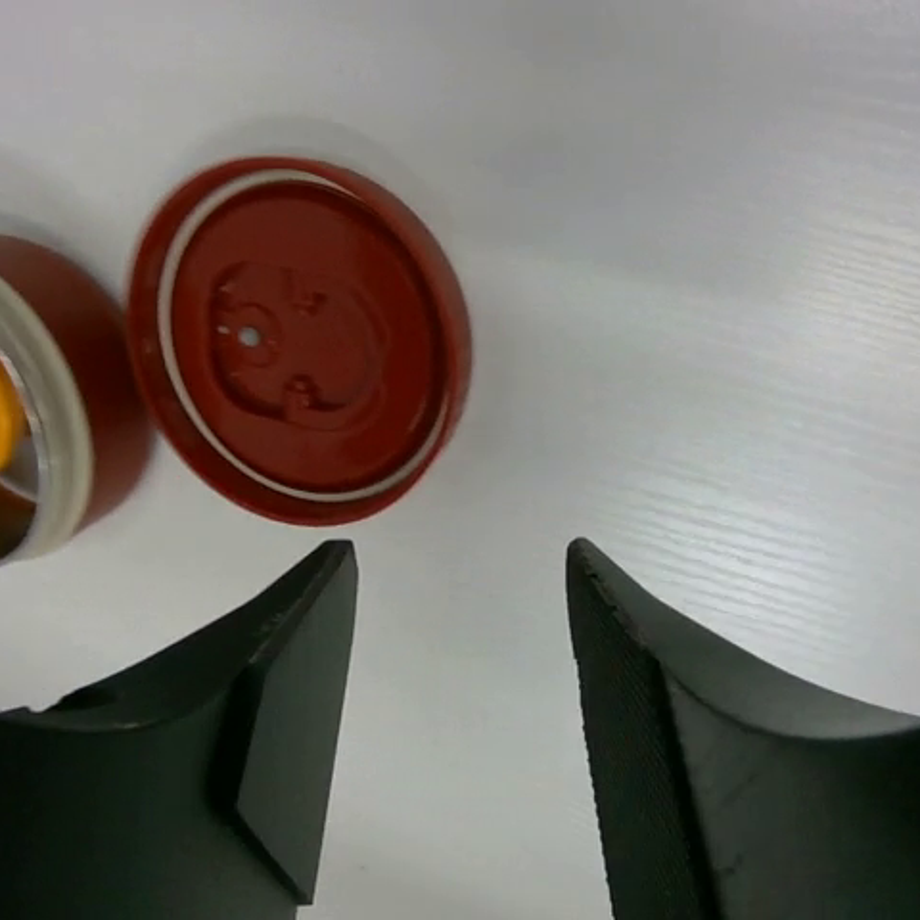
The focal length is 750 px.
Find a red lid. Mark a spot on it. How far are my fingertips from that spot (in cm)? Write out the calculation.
Where the fingertips would meet: pixel (455, 557), depth ≈ 14.9 cm
Red lid: pixel (301, 334), depth ≈ 24.0 cm
Forward = object depth − fingertip depth = 24.0 − 14.9 = 9.1 cm
Right of the fingertips ≈ -4.9 cm
Down from the fingertips ≈ -6.0 cm
Total distance = √(forward² + right² + down²) = √(9.1² + (-4.9)² + (-6.0)²) = 12.0 cm
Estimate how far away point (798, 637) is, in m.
0.23
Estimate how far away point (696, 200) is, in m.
0.20
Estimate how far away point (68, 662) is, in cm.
35.1
